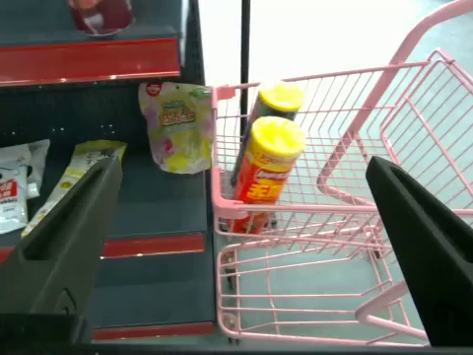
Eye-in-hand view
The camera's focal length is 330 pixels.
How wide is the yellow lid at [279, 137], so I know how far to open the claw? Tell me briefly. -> 6.8 centimeters, roughly.
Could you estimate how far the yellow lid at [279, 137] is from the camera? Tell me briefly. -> It's 40.2 centimeters away.
